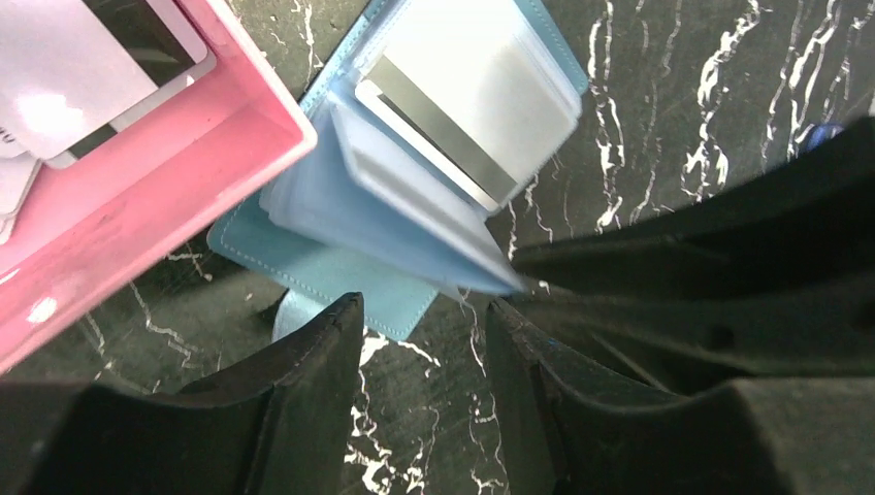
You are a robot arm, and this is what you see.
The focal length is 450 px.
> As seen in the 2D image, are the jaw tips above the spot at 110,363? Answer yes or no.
Yes.
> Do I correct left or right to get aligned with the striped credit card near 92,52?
Left.
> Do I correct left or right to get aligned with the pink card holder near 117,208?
Left.
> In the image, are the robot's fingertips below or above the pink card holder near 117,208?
Below.
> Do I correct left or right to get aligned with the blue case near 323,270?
Left.
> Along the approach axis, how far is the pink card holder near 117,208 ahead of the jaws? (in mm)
About 12 mm.
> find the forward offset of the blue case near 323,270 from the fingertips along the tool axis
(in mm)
About 32 mm.
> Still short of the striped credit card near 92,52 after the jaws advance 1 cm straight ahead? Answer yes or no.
Yes.
